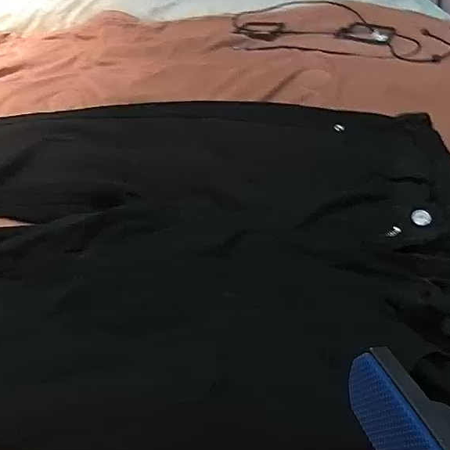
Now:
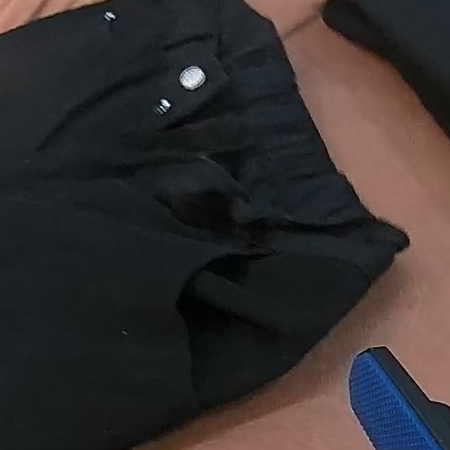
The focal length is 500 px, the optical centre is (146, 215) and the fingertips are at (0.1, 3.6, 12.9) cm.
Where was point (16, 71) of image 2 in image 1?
[255, 143]
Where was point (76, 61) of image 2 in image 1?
[313, 158]
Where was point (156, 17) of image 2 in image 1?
[381, 146]
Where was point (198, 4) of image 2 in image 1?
[416, 148]
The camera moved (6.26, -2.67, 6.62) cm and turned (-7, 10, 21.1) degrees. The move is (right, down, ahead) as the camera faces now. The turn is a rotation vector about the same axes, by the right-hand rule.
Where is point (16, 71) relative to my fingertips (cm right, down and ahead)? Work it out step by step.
Match in image 1: (255, 143)
Lens distortion: large, but it has little effect on this depth
Without the rotation = (255, 143) rotated by (7, -10, -21.1) degrees = (125, 63)
Parallax in x = 125 - 16 = 109 px
Pixels from centre = 125 - 146 = -21 px
Depth = (focal length · move right - pixels from centre · move ahead) / parallax = (500 · 6.26 - (-21) · 6.62) / 109 = (3130 - (-139.02)) / 109 = 3269.02 / 109 = 30.0 cm
Right of the camera ≈ -8.2 cm
Down from the camera ≈ -9.2 cm
From the fingertips = (right, down, depth) - fingertips = (-8.2, -9.2, 30.0) - (0.1, 3.6, 12.9) = (-8.3, -12.8, 17.1) cm
Would closing now pinch that exact spot? no
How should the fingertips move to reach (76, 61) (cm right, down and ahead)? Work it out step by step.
Match in image 1: (313, 158)
Lens distortion: too large to triangulate
Depth ≈ 29.1 cm
Right of the camera ≈ -4.3 cm
Down from the camera ≈ -9.4 cm
From the fingertips = (right, down, depth) - fingertips = (-4.3, -9.4, 29.1) - (0.1, 3.6, 12.9) = (-4.4, -13.0, 16.2) cm
Would closing now pinch that exact spot? no
